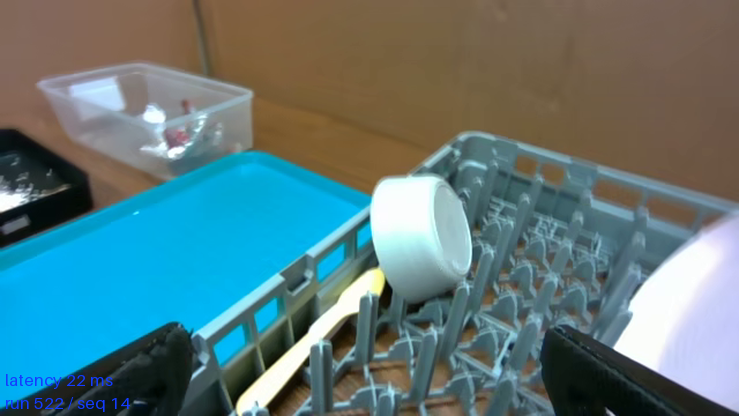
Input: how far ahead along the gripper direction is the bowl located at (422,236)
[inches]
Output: 7.1
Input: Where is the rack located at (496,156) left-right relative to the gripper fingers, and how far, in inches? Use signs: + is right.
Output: 6.7
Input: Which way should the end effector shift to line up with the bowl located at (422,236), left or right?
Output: right
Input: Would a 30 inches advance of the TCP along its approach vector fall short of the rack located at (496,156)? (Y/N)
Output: N
